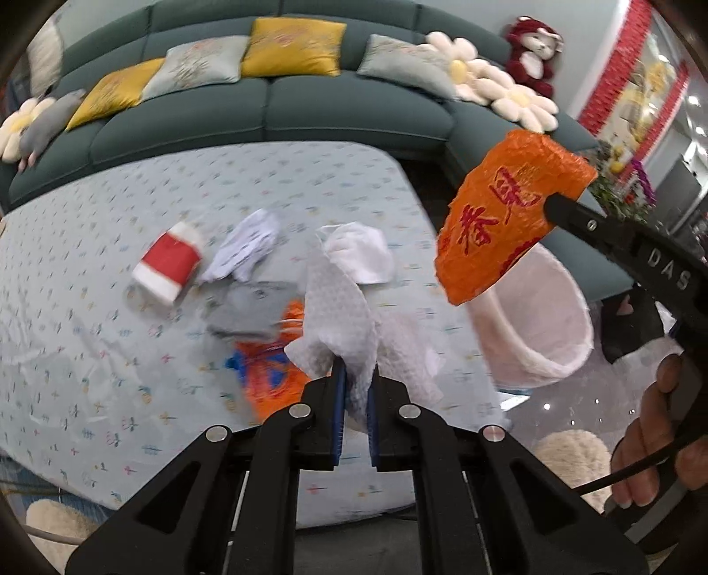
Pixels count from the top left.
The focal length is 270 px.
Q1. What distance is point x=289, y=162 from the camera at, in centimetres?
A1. I'd estimate 43.0 centimetres.

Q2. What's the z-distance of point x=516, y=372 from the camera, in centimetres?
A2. About 29.5 centimetres.

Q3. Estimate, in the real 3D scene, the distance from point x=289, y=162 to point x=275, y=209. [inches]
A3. It's about 5.0 inches.

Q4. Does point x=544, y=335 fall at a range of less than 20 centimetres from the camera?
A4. No

